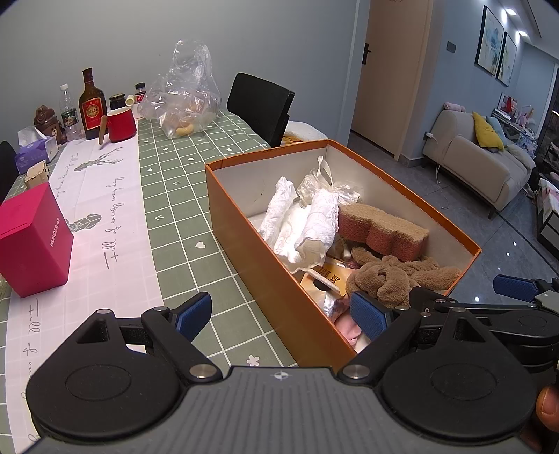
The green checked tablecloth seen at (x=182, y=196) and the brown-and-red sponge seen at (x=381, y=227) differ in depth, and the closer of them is the brown-and-red sponge.
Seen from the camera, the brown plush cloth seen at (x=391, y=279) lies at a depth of 22.8 cm.
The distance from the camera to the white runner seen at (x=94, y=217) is 39.6 cm.
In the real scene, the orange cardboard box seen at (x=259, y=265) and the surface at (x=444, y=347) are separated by 20.0 cm, point to point.
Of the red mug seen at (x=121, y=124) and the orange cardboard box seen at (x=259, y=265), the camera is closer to the orange cardboard box.
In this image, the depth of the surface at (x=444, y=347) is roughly 6.2 cm.
